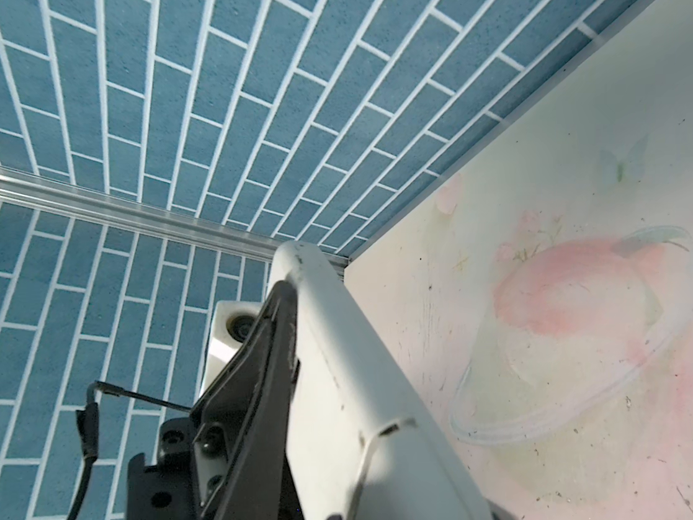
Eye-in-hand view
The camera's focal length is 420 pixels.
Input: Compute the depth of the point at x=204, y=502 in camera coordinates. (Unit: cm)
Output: 14.5 cm
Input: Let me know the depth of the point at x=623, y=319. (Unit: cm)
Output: 27.9 cm
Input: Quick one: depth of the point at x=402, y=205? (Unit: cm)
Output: 66.8 cm
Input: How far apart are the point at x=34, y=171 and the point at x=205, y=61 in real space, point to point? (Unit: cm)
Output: 35.5 cm
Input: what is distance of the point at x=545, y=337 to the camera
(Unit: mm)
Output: 339 mm
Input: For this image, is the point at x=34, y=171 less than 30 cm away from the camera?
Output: No
